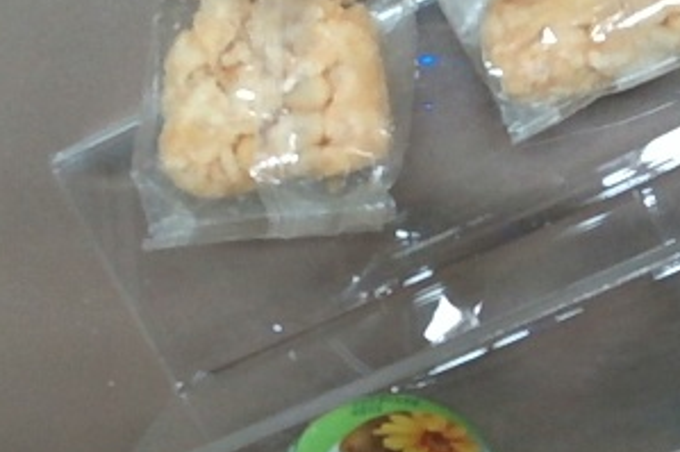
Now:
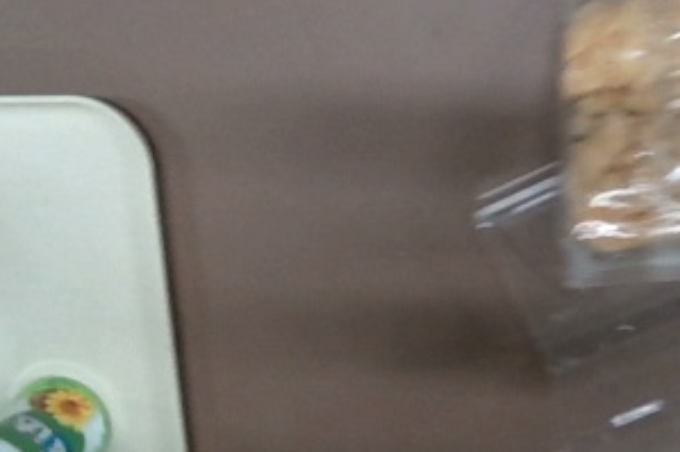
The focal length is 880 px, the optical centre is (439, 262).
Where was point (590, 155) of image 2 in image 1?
[181, 54]
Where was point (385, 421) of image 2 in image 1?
out of view
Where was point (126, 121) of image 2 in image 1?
out of view
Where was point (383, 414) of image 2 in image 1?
out of view
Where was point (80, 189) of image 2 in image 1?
out of view
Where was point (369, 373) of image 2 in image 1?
out of view
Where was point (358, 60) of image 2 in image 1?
out of view
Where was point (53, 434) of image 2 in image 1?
out of view
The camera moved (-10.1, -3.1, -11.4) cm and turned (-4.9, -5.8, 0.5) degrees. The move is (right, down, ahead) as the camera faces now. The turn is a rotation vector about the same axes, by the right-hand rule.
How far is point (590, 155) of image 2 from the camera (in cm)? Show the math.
Match in image 1: (181, 54)
Lens distortion: small
Without the rotation = (181, 54) rotated by (4.9, 5.8, -0.5) degrees = (268, -19)
Shift in x = 268 - 590 = -322 px
Pixels from centre = 268 - 439 = -171 px
Depth = (focal length * move right - pixels from centre * move ahead) / shift = (880 * (-10.1) - (-171) * (-11.4)) / (-322) = (-8888 - 1949.4) / (-322) = -10837.4 / (-322) = 33.7 cm
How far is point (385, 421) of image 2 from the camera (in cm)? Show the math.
Match in image 1: out of view, so can't triangulate
Depth ≈ 43.1 cm
